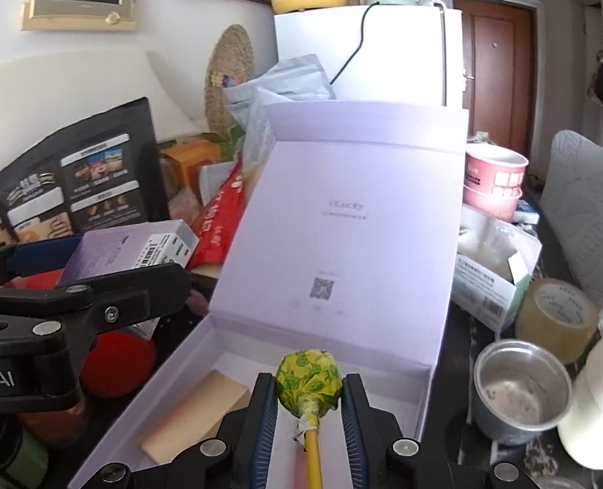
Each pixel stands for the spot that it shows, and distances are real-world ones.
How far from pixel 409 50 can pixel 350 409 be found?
896 millimetres

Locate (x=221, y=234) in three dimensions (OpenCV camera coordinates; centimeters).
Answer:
(-8.9, -1.2, 36.8)

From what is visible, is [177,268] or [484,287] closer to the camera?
[177,268]

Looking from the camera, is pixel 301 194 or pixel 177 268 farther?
pixel 301 194

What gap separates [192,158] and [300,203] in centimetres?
28.1

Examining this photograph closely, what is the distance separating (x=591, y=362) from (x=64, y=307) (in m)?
0.325

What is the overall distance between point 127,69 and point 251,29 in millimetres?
503

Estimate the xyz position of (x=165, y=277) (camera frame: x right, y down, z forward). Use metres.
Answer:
(-0.049, 0.011, 0.113)

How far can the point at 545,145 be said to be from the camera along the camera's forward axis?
257.8 cm

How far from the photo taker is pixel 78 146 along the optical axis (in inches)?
11.86

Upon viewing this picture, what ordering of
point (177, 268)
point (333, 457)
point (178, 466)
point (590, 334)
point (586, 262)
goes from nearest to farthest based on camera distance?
1. point (178, 466)
2. point (177, 268)
3. point (333, 457)
4. point (590, 334)
5. point (586, 262)

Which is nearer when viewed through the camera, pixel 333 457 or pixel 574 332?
pixel 333 457

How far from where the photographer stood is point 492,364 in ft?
0.828

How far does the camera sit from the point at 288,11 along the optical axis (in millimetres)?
777

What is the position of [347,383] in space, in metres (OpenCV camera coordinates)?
(0.015, 0.047, 0.105)

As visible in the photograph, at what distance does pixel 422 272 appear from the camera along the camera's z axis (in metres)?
0.275

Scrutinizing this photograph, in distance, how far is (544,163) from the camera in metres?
2.633

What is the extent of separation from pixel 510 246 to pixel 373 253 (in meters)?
0.162

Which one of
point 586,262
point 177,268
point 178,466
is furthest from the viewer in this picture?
point 586,262

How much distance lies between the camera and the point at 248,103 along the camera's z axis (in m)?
0.537

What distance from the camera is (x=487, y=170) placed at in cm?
33.8

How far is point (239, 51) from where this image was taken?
58.4 cm

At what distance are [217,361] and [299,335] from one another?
0.109 meters
